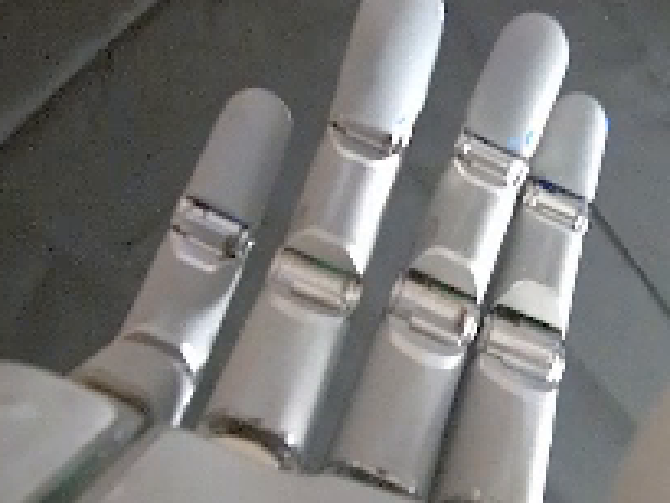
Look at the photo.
From the viewpoint of this photo, pixel 459,17 is 523 millimetres away.
The vector from pixel 491,14 to pixel 459,17 has a length of 25 millimetres.
Pixel 207,50 lies at a distance from pixel 423,155 of about 158 millimetres.
From the lens, pixel 491,14 is about 525 millimetres away.
Pixel 423,155 appears at a camera distance of 526 millimetres.
Measured from the camera, pixel 73,311 is 498 millimetres away.
Pixel 285,99 lies at roughly 508 millimetres from the camera.
The camera is separated from pixel 207,50 by 497 millimetres.
